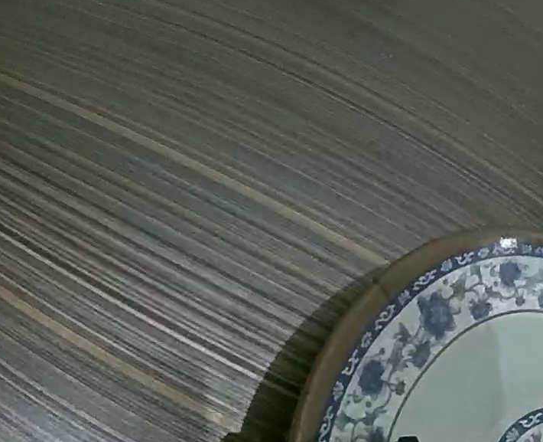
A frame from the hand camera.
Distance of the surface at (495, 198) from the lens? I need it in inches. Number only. 7.6
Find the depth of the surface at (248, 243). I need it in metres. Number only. 0.167
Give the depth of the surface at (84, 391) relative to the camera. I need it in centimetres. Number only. 13.8
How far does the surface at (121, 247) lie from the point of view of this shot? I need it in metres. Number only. 0.161
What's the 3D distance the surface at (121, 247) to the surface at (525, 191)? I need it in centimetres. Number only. 17.6
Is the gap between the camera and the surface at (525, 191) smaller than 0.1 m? No
